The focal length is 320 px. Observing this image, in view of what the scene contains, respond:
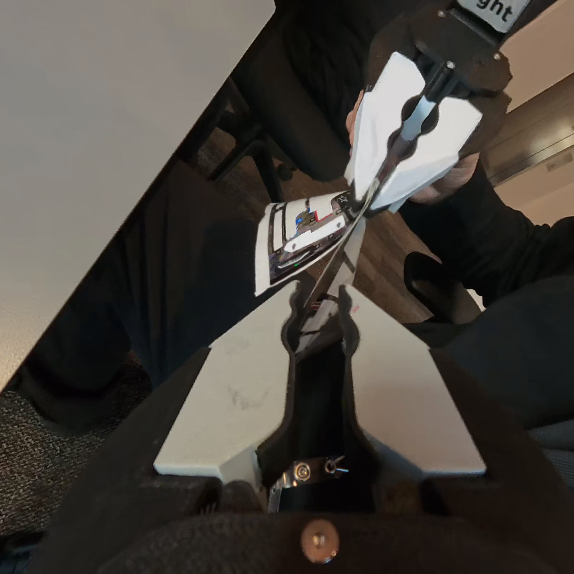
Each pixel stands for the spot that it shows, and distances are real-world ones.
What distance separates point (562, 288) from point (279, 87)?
73.2 centimetres

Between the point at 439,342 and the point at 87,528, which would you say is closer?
the point at 87,528

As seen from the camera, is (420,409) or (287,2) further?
(287,2)

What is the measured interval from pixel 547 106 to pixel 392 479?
610.1 cm

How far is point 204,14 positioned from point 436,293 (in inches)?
14.19

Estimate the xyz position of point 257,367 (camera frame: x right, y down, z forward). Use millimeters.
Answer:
(-7, 23, 88)

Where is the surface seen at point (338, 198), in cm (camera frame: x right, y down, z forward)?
(2.9, -4.5, 17.2)

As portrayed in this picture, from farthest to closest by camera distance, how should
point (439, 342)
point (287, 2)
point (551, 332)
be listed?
point (287, 2), point (439, 342), point (551, 332)

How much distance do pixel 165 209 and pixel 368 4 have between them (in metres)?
0.850

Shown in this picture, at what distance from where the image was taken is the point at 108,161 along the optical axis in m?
0.150

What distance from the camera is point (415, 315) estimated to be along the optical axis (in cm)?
188.4

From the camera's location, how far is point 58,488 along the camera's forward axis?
0.603 m

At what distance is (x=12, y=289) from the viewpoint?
0.110 metres

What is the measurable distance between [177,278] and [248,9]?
22.4 centimetres

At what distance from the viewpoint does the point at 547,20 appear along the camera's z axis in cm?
378.7

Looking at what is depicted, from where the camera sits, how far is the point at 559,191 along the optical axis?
425.3 centimetres

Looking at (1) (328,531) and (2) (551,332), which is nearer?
(1) (328,531)

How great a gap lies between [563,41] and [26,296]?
5867 millimetres

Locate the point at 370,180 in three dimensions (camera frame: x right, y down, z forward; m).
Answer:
(0.042, -0.051, 0.159)

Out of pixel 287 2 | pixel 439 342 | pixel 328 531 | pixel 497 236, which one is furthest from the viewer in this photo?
pixel 287 2

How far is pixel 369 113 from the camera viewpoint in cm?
17.1

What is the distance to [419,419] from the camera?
0.222ft

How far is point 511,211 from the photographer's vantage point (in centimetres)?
34.0
